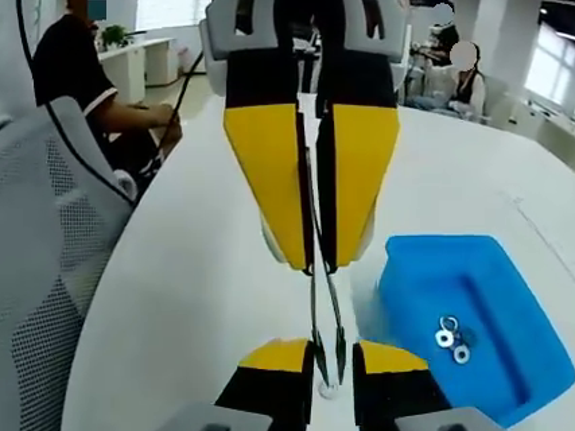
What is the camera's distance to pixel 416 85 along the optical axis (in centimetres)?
205.0

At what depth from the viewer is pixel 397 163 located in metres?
0.439

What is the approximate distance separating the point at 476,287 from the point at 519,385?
4.43 inches

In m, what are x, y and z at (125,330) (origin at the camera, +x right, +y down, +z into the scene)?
(-0.132, 0.089, 0.186)

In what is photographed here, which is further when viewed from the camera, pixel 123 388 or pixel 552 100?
pixel 552 100

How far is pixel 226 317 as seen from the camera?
20.9 cm

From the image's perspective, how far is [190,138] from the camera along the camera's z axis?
46.3 centimetres

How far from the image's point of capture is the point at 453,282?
0.240 metres

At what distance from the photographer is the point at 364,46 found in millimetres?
80

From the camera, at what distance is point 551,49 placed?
8.682ft

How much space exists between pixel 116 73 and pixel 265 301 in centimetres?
355.9

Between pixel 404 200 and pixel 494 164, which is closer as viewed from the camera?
pixel 404 200

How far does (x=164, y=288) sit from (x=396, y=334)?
19.2cm

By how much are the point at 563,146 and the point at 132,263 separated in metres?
3.416

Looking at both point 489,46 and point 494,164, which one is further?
point 489,46

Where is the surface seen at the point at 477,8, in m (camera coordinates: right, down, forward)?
(2.909, -3.464, 2.947)

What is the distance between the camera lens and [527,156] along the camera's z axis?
601 millimetres

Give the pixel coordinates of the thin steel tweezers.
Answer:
(340, 348)
